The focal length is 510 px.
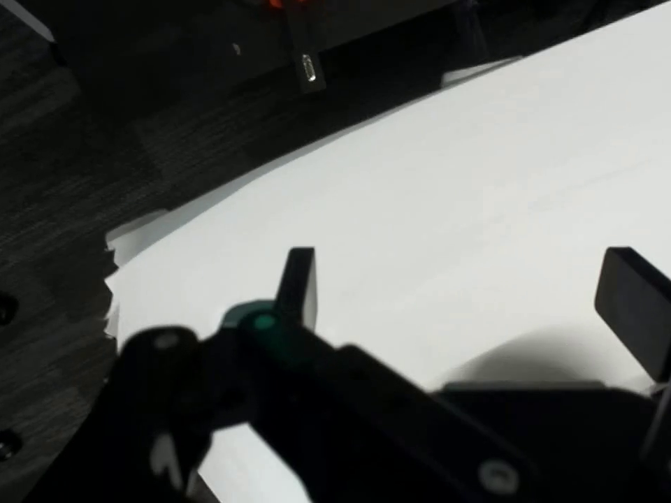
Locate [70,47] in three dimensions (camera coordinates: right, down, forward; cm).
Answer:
(-20.4, -15.8, 41.5)

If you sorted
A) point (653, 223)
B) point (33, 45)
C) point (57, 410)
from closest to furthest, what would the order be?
point (653, 223)
point (33, 45)
point (57, 410)

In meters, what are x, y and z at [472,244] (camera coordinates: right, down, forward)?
(0.103, -0.005, 0.381)

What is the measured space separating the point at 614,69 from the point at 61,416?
4.625ft

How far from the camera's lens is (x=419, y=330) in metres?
0.398

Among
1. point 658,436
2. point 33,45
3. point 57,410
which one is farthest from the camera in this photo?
point 57,410

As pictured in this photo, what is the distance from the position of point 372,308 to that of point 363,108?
80.2cm

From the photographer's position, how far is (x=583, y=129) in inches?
14.13

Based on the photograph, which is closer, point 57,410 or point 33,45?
point 33,45

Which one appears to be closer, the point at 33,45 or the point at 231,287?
the point at 231,287

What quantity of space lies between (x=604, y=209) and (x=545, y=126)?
0.260ft

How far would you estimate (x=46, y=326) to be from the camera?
1256 mm

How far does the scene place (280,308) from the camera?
0.387ft

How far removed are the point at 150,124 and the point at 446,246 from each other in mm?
930

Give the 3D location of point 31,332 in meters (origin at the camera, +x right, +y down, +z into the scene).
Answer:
(-0.708, 0.191, 1.259)

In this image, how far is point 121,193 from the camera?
3.849ft

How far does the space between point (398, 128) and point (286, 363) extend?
11.35 inches

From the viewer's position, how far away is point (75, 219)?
3.899 ft

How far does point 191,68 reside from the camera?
0.416m

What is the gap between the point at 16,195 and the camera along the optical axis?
1175 millimetres

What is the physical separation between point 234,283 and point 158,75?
17.8cm

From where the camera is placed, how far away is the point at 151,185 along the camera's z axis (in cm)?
116.9

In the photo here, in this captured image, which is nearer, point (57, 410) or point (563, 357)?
point (563, 357)
